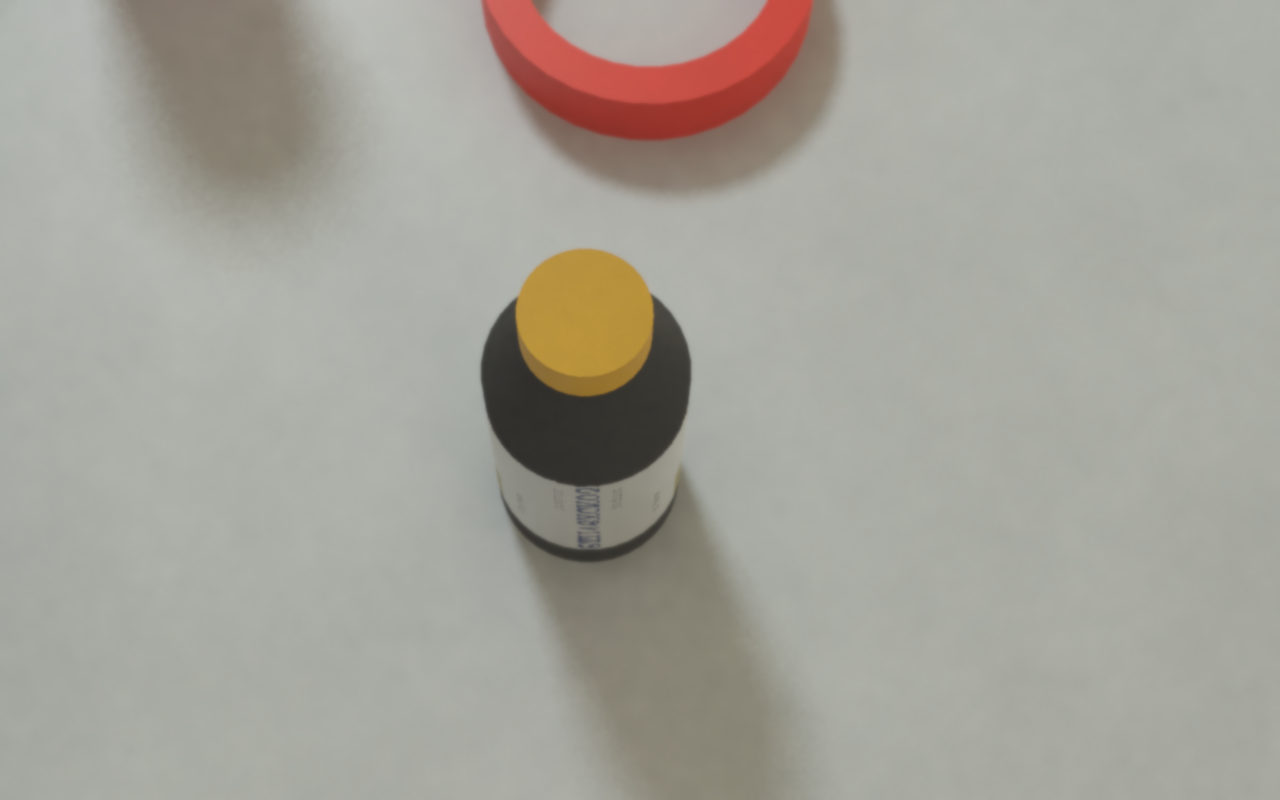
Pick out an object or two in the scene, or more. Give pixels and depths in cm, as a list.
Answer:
- bottle [587, 406]: 46.1 cm

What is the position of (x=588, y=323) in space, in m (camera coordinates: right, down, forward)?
(-0.011, -0.017, 0.447)

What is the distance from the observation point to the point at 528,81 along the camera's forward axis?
0.59 m

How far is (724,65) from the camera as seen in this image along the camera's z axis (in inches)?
22.89

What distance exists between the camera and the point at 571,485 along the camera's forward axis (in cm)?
48.8

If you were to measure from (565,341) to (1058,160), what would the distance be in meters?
0.22

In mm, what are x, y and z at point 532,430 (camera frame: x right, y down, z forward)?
(-25, 7, 471)

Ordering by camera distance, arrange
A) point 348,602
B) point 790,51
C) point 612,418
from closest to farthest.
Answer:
point 612,418
point 348,602
point 790,51

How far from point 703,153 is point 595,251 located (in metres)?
0.15

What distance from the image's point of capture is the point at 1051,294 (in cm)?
58.7

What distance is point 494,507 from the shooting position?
0.56 meters

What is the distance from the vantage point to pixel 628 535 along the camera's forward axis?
0.54 m

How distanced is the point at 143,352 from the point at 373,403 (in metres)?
0.07

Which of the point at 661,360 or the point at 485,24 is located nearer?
the point at 661,360

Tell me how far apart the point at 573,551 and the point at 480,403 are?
54 mm

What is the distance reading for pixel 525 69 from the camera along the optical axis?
23.18 inches

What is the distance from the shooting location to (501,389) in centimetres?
47.4

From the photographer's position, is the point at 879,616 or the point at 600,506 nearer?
the point at 600,506
